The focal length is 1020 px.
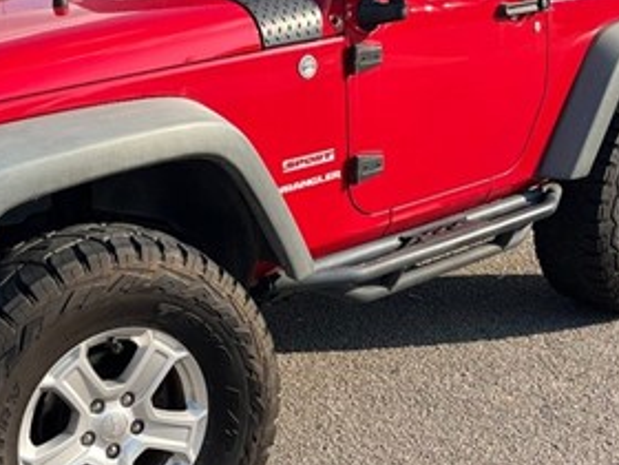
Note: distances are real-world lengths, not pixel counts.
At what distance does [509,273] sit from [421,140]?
1.61 m

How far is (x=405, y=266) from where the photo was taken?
3.37 meters

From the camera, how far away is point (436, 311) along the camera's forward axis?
14.4 feet

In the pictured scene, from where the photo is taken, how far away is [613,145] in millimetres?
4033

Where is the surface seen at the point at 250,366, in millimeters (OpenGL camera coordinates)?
(-157, -349, -2730)

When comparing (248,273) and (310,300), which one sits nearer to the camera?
(248,273)

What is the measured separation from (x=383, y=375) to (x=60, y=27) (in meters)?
1.82

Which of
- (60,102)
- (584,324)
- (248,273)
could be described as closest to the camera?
(60,102)

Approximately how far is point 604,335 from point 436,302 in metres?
0.69

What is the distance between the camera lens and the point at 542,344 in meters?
4.05

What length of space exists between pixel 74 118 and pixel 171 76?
12.6 inches

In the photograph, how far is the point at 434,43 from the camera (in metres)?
3.29

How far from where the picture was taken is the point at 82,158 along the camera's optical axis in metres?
2.37

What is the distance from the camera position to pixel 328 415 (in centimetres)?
354

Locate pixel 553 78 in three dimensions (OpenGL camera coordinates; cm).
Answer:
(90, 57, -383)

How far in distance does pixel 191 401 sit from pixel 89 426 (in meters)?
0.28

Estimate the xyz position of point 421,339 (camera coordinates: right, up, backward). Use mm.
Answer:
(431, -413, -4105)

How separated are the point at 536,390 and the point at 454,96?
42.3 inches

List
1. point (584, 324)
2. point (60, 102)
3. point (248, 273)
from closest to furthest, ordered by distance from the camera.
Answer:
point (60, 102), point (248, 273), point (584, 324)

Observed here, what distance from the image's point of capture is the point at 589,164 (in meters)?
3.89

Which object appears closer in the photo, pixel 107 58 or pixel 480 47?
pixel 107 58

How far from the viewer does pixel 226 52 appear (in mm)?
2765
